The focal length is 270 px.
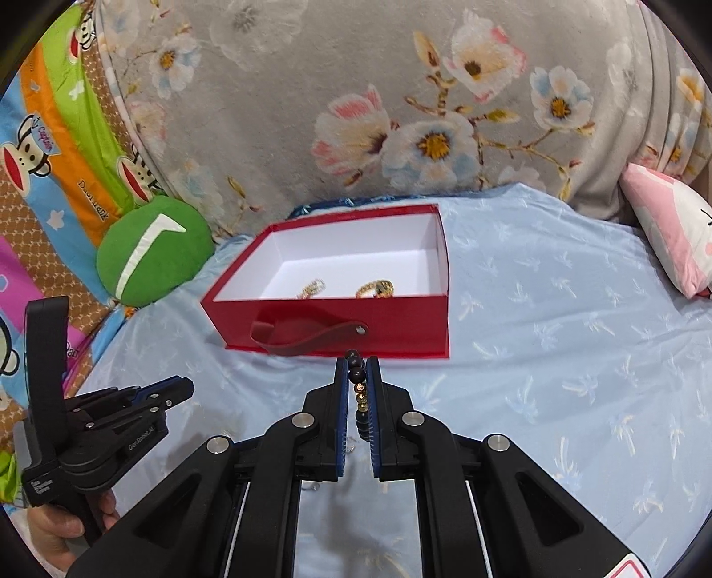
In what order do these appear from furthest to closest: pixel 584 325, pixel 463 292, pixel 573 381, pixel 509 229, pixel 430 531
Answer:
pixel 509 229, pixel 463 292, pixel 584 325, pixel 573 381, pixel 430 531

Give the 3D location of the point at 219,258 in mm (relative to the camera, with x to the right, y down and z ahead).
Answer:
(-361, -105, 655)

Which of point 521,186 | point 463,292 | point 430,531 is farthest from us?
point 521,186

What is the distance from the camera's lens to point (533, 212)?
472mm

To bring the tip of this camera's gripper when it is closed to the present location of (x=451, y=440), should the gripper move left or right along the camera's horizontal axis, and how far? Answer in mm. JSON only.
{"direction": "right", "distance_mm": 23}

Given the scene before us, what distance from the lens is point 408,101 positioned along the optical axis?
1.411 ft

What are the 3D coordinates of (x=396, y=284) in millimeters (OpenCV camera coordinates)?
(61, -23, 434)

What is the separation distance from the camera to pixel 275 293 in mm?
487

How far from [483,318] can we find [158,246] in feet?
2.494

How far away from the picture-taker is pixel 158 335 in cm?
46.6

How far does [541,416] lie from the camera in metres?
0.215

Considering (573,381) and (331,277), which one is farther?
(331,277)

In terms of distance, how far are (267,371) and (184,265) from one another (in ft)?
1.645

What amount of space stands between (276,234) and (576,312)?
1.795 feet

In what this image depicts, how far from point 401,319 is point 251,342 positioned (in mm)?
221

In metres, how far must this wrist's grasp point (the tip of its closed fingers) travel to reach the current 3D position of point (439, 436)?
0.067

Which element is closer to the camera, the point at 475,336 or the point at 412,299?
the point at 412,299

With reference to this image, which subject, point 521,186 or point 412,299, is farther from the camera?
point 521,186

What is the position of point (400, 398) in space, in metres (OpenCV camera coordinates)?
(0.014, 0.034, 0.089)

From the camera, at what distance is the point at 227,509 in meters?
0.046

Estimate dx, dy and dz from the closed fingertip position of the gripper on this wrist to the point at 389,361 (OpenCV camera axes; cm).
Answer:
(3.6, 3.7, 18.7)

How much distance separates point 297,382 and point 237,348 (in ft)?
0.432

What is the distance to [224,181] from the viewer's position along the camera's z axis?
59.1cm

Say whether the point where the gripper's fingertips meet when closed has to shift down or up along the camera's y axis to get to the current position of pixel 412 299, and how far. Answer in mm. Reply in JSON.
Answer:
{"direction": "up", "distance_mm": 36}

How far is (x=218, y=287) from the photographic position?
0.383m

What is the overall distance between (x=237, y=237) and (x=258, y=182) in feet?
0.635

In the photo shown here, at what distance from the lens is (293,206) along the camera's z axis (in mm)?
653
